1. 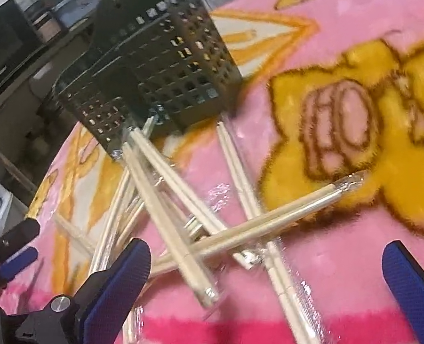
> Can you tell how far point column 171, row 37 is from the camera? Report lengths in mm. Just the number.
212
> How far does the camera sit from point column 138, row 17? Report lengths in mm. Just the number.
273
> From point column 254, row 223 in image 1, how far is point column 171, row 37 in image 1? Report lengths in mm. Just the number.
160
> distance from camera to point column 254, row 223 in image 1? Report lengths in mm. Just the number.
144
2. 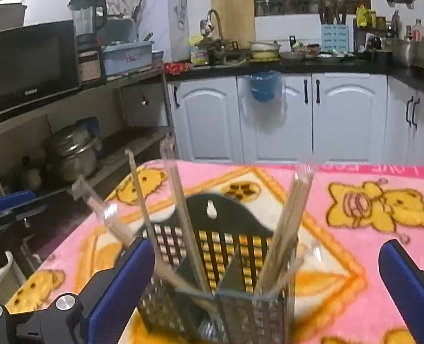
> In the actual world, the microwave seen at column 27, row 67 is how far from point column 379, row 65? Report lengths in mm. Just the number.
1586
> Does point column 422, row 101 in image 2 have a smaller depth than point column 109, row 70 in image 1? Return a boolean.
False
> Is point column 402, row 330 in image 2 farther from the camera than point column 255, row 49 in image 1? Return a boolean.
False
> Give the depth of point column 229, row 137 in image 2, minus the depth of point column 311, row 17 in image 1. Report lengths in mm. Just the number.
1386
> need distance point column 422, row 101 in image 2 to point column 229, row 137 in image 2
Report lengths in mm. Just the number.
1099
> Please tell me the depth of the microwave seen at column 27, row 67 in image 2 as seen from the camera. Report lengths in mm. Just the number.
770
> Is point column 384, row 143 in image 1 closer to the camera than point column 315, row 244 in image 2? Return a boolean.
True
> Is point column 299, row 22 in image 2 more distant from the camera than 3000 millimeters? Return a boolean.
False
